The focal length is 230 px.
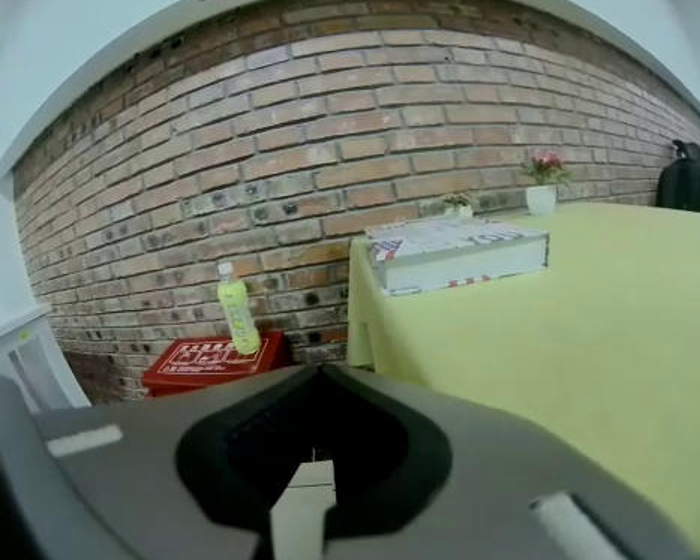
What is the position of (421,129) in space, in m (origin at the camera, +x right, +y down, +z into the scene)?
(0.185, -0.363, 0.477)

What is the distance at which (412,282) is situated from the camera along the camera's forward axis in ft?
0.66

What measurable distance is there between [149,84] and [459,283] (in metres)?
0.89

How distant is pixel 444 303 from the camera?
17.9 cm

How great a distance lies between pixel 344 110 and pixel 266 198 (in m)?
0.29

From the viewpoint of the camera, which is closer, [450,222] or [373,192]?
[450,222]

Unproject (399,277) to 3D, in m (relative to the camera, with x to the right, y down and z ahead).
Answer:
(0.044, -0.002, 0.200)

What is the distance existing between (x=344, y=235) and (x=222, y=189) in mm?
333

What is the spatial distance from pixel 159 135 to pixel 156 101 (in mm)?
114

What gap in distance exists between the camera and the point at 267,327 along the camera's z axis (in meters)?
0.60

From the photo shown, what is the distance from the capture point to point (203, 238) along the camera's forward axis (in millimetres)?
518

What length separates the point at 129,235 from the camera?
491 millimetres

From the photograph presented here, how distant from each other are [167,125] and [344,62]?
504 mm

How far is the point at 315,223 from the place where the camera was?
53.0 cm

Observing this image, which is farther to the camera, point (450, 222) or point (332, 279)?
point (332, 279)

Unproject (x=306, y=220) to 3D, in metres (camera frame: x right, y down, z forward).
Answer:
(-0.104, -0.143, 0.526)

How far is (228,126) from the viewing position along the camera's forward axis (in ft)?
1.43

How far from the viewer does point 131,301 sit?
0.55 meters

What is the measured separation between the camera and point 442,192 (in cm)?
52.7

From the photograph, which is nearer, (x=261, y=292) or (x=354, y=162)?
(x=354, y=162)

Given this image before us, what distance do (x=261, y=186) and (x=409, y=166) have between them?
0.37 meters
